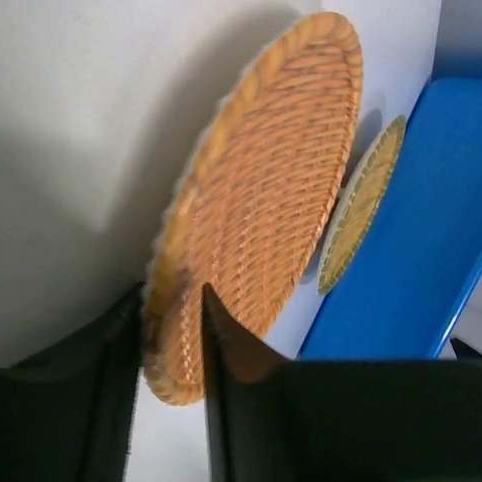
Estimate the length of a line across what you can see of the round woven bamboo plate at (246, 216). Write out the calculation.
True size ≈ 15.5 cm
Opposite edges: (156, 395), (344, 18)
Size in pixels = √((344 - 156)² + (395 - 18)²) = 421 px
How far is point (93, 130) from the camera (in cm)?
10.0
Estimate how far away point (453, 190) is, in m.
0.473
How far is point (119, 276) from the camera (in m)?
0.135
